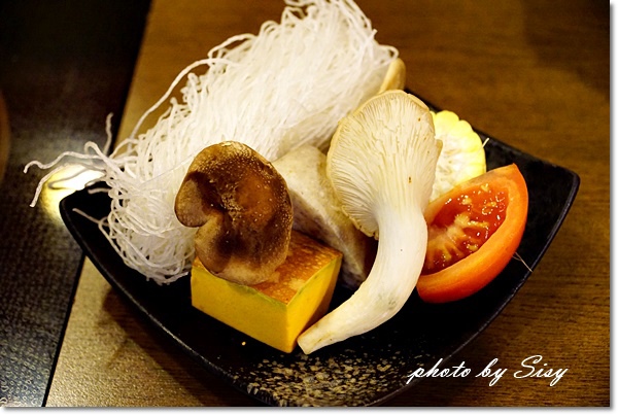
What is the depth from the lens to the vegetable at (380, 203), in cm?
50.6
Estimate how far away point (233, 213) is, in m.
0.50
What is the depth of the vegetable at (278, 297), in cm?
51.0
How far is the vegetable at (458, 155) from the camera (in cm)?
55.3
